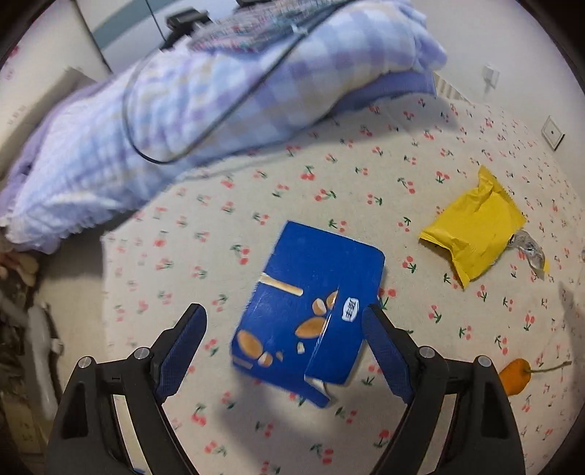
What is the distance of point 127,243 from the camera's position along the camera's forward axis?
0.683 ft

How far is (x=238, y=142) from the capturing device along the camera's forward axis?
207 millimetres

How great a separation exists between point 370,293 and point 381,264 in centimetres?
2.0

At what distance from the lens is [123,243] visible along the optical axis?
0.212m

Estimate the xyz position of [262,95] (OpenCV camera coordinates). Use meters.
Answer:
(-0.021, -0.133, 0.164)

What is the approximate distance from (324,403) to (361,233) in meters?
0.120

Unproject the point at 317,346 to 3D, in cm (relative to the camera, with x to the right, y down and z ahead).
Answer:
(1.7, 5.4, 11.2)

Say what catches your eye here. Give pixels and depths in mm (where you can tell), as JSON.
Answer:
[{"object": "orange peel", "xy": [516, 376]}, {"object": "cherry-print bed sheet", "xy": [256, 205], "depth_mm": 187}, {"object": "yellow wrapper", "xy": [475, 234], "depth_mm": 127}, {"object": "blue snack box", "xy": [307, 311], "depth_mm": 120}, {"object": "purple checked quilt", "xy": [183, 110], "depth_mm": 199}]

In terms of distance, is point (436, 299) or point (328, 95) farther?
point (328, 95)

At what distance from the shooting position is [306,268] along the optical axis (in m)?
0.130

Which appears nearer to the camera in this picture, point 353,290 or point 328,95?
point 353,290

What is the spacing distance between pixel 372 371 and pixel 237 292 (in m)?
0.107

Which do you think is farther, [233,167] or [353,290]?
[233,167]

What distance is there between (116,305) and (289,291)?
0.628 feet

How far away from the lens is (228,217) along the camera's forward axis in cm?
18.6

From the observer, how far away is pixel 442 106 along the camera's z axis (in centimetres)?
19.5

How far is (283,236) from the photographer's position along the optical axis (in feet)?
0.461

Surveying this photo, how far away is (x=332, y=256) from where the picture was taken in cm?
13.2
